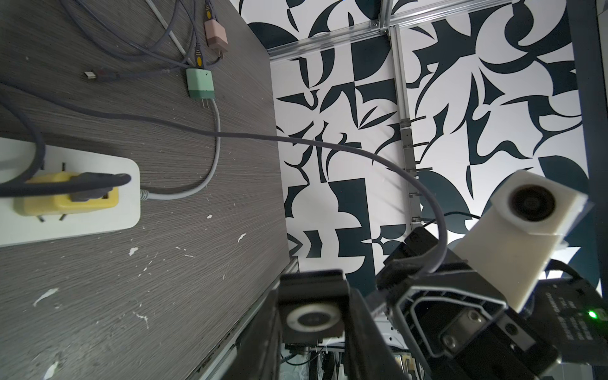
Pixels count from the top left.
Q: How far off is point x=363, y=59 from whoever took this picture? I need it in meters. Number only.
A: 0.760
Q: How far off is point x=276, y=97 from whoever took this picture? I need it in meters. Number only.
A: 0.837
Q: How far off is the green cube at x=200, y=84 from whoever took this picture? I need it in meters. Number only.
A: 0.367
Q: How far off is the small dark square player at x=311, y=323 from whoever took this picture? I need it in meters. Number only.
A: 0.084
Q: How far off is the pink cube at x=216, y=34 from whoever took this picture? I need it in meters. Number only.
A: 0.427
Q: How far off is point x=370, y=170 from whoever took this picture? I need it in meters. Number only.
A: 0.760
